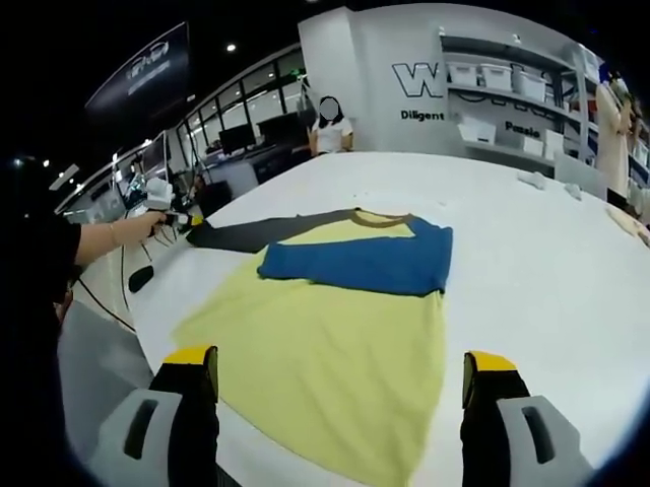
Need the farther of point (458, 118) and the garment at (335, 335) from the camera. The farther one is point (458, 118).
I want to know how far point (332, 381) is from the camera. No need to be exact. About 0.2 m from the camera.
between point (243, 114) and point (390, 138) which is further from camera Point (243, 114), I'd say.
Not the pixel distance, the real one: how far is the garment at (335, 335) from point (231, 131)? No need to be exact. About 3.0 m, straight-line.
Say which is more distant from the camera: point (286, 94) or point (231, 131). Looks like point (286, 94).
